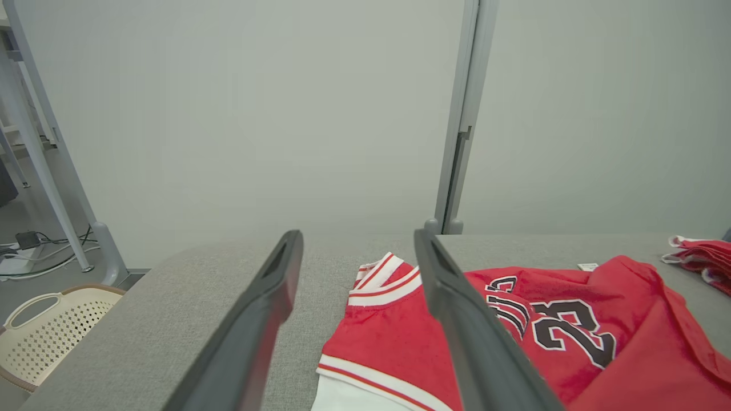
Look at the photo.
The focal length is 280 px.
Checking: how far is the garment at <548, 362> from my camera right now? 24.7 centimetres
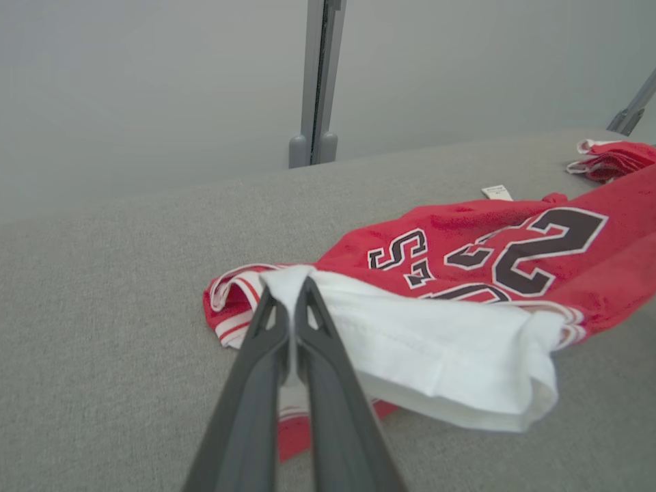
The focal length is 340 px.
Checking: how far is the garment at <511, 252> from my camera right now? 26.8 centimetres
